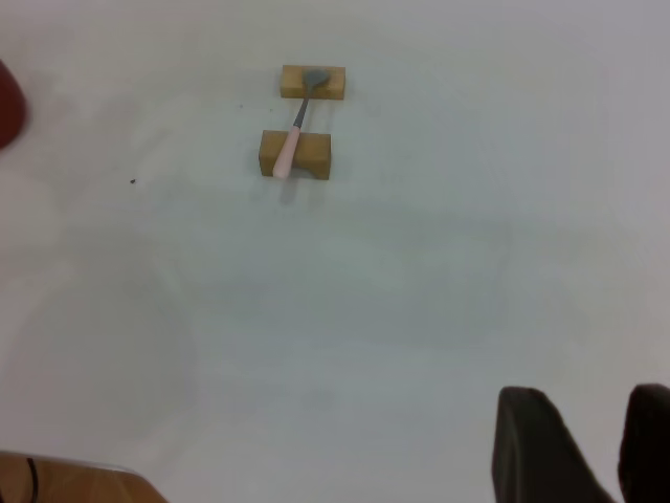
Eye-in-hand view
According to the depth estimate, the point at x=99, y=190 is 551 mm from the camera.
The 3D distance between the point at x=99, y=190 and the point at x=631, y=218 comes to 452 mm.
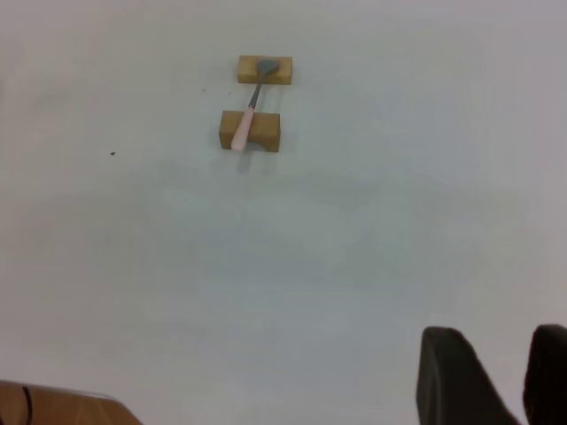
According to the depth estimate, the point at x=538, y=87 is 602 mm from the camera.
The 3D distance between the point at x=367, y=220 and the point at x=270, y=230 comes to 94 mm.
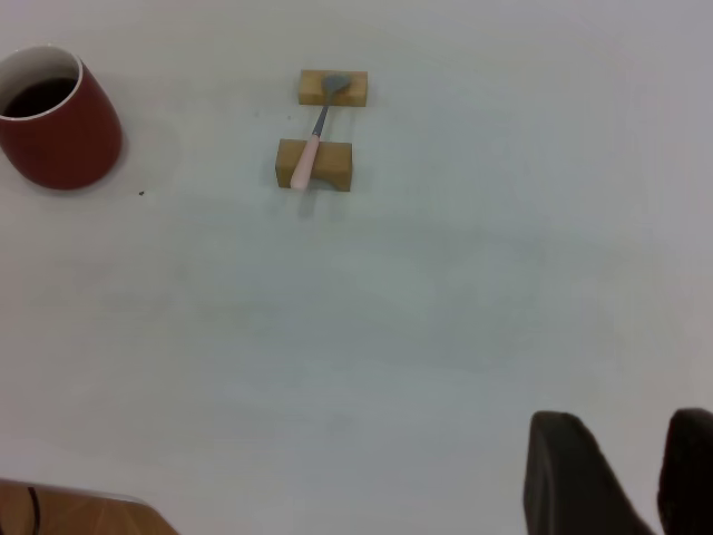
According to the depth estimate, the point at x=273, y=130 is 588 mm from the camera.
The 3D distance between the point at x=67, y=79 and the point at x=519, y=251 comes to 391 mm.
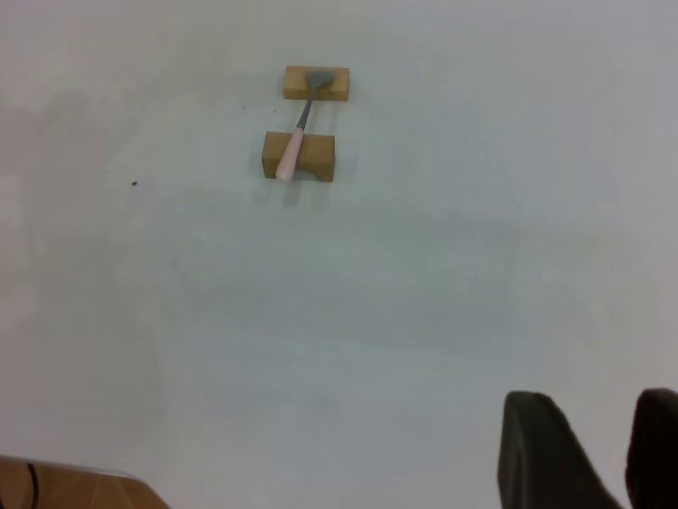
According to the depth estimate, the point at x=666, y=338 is 492 mm from the camera.
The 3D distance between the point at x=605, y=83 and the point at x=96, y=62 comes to 483 mm.
